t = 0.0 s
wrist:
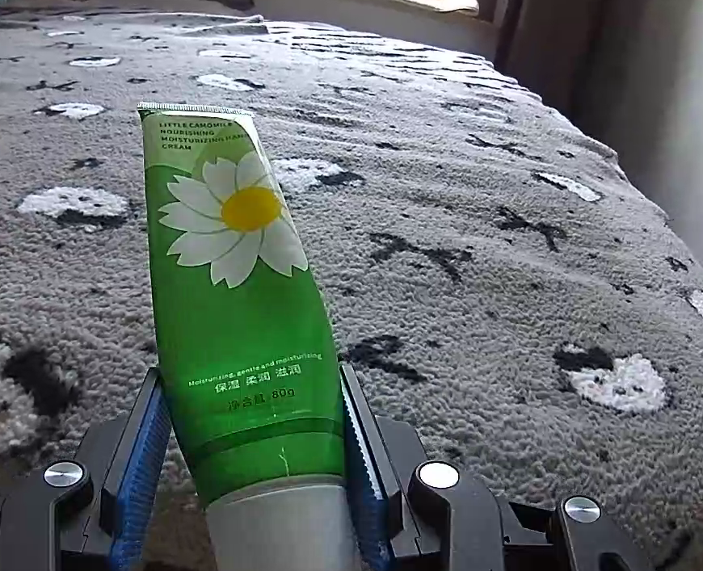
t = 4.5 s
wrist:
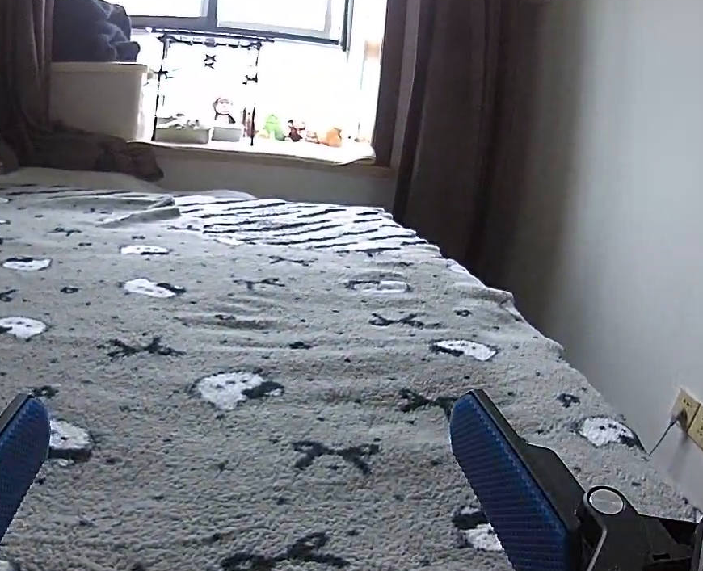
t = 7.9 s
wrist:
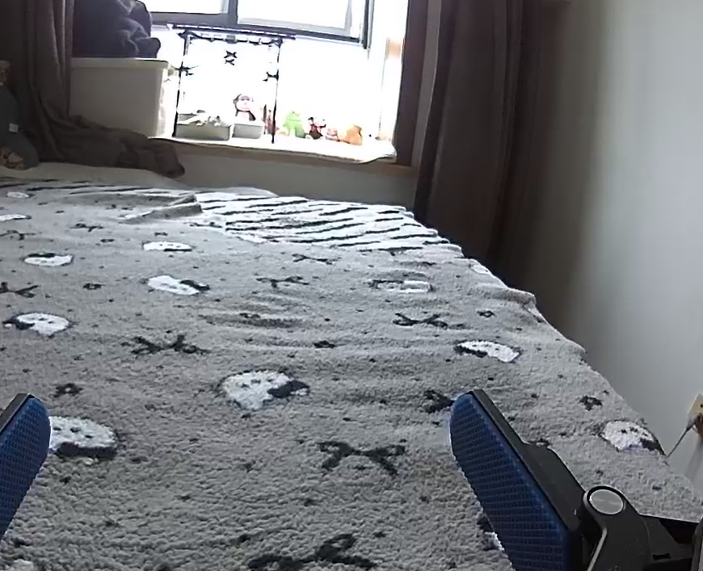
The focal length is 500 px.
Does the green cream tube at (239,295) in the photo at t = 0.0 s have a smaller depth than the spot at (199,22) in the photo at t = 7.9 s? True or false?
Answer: true
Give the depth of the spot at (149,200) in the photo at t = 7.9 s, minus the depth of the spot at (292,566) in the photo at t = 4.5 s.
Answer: 92.3 centimeters
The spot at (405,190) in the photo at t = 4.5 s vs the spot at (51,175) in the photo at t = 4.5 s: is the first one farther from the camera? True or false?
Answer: true
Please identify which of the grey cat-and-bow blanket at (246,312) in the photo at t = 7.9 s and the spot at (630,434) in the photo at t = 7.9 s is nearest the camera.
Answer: the spot at (630,434) in the photo at t = 7.9 s
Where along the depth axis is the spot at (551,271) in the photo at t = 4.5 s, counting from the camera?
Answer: 173.5 centimeters
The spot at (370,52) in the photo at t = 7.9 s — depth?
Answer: 239.3 centimeters
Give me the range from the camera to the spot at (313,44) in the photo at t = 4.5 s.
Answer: 239.8 centimeters
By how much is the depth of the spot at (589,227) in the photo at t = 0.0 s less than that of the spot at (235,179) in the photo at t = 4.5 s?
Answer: 133.1 centimeters
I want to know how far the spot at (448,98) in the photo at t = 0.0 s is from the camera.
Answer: 76.7 centimeters
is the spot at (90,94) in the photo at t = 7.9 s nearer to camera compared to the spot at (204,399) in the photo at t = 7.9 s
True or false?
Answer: false
